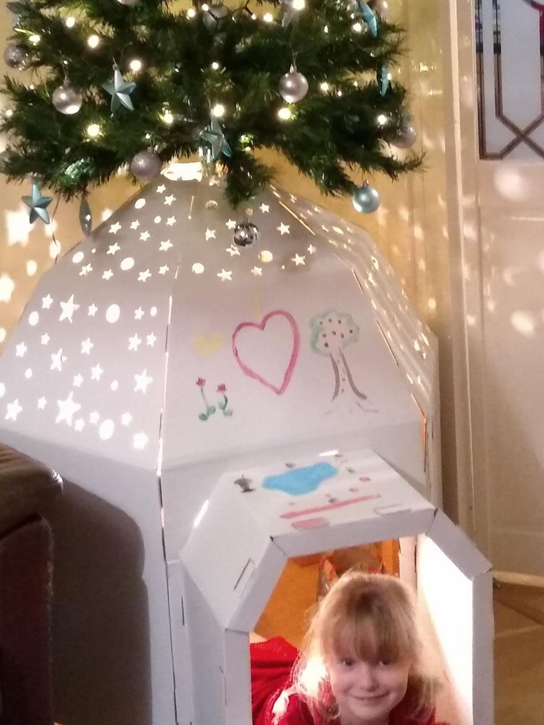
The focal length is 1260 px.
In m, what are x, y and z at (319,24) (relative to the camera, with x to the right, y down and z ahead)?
(0.09, -0.62, 2.24)

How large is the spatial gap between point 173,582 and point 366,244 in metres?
0.83

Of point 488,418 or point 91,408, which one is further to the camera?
point 488,418

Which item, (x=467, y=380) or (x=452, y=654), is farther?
(x=467, y=380)

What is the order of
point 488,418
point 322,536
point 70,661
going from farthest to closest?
point 488,418
point 70,661
point 322,536

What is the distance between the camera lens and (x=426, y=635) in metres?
2.40

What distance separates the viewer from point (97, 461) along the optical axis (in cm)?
237

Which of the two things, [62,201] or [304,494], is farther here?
[62,201]

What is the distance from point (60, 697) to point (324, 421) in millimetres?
772

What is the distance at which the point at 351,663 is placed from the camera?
2148 millimetres

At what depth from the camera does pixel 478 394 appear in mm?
2987

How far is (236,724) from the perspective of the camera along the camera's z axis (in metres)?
2.12

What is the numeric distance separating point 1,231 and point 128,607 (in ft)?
3.16

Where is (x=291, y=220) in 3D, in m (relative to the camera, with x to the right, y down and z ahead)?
(0.04, -0.29, 2.54)

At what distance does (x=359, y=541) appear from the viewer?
2151 mm

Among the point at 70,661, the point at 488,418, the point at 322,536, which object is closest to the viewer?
the point at 322,536

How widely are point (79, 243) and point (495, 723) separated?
4.14 feet

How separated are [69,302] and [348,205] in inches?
35.9

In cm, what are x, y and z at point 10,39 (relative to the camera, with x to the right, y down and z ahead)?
(-52, -64, 245)

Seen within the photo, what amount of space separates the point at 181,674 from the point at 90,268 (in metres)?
0.79

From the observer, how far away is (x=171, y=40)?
219 cm

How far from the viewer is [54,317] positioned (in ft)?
8.30

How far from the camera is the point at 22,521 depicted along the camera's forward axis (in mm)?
2131
